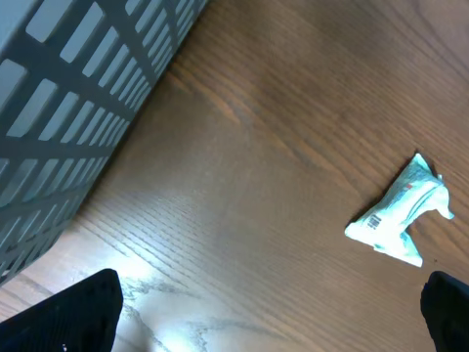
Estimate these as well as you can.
Still short of the grey slatted basket located at <43, 121> after the jaws advance 3 cm straight ahead?

Yes.

left/right distance from the fingertips to the grey slatted basket located at <43, 121>

It comes to 10.3 cm left.

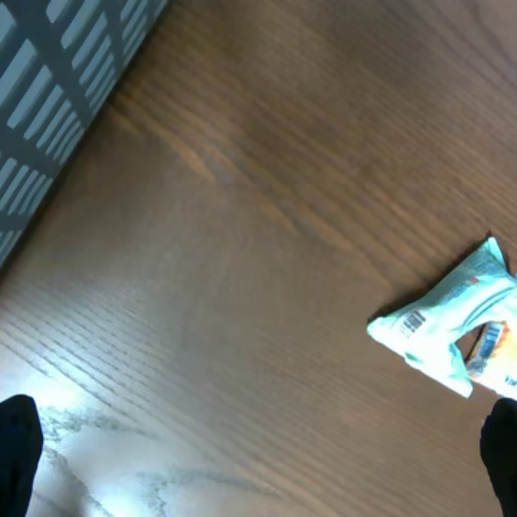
Still short of the orange packet located at <516, 346> after the jaws advance 50 cm straight ahead?

No.

left/right distance from the fingertips to the orange packet located at <516, 346>

It comes to 20.1 cm right.

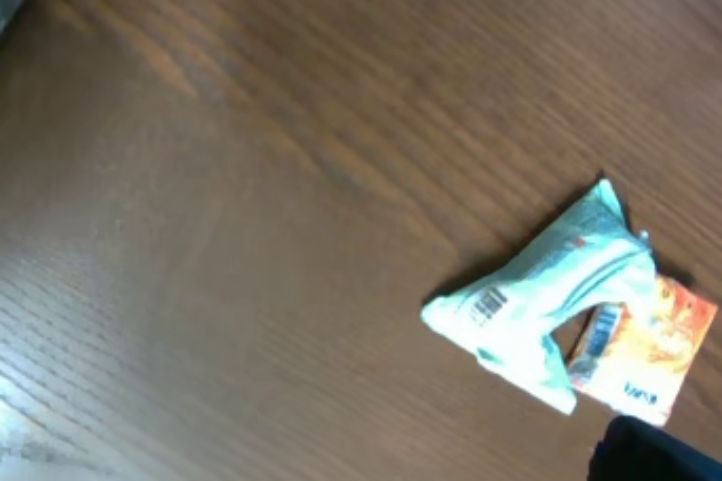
Still short of the orange packet located at <634, 351> after the jaws advance 13 cm straight ahead?

Yes.

left/right distance from the fingertips to the orange packet located at <634, 351>

It comes to 19.5 cm right.

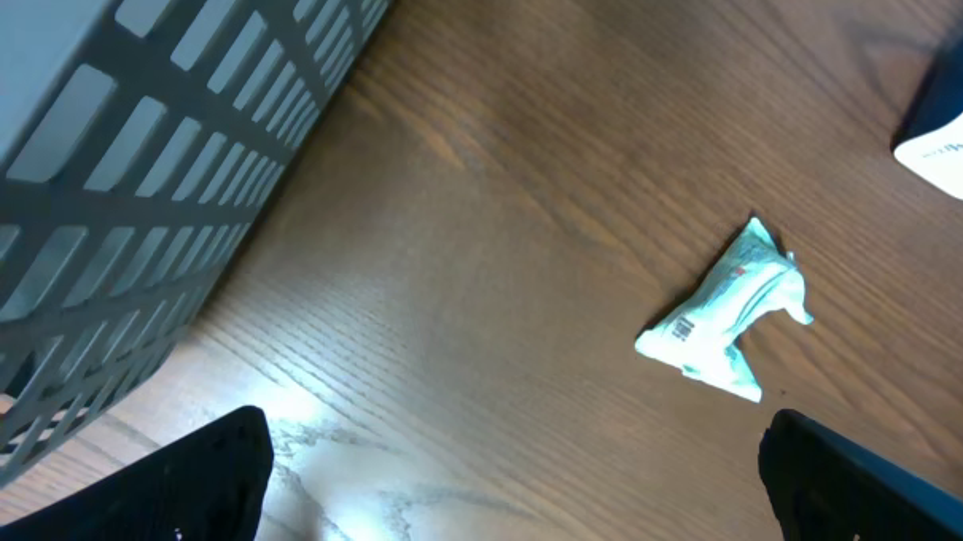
Still short of the grey slatted basket located at <144, 164> after the jaws advance 20 cm straight ahead?

No.

left/right distance from the fingertips to the grey slatted basket located at <144, 164>

It comes to 10.3 cm left.

